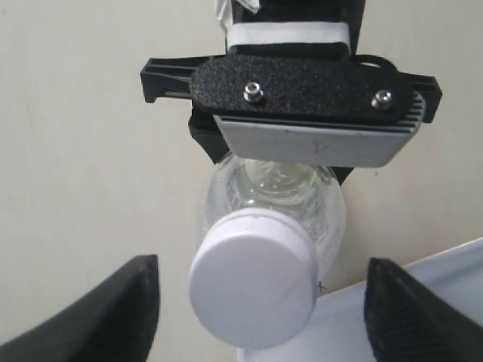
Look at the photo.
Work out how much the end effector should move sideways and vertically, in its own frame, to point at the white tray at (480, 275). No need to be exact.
Right by 6 in / down by 4 in.
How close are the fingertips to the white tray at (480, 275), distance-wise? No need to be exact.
10 in.
